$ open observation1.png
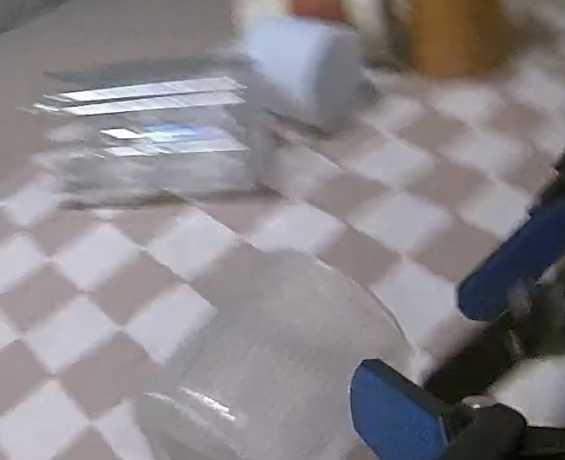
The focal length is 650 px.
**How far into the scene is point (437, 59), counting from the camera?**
approx. 425 mm

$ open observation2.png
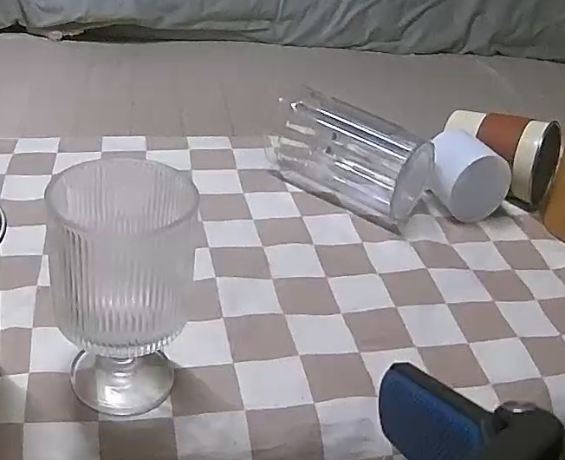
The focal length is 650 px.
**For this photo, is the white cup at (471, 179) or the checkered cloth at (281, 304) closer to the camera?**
the checkered cloth

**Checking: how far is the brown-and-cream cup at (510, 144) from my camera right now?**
approx. 563 mm

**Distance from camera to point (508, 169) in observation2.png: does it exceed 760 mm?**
no

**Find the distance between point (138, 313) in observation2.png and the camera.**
approx. 294 mm

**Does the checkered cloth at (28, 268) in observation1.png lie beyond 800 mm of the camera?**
no

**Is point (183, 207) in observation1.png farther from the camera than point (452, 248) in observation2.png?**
no

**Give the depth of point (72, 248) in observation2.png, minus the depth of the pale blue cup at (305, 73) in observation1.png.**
-90 mm

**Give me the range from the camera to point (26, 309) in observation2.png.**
approx. 386 mm

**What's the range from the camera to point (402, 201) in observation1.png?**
approx. 341 mm

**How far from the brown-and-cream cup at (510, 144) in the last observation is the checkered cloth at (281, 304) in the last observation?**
approx. 279 mm

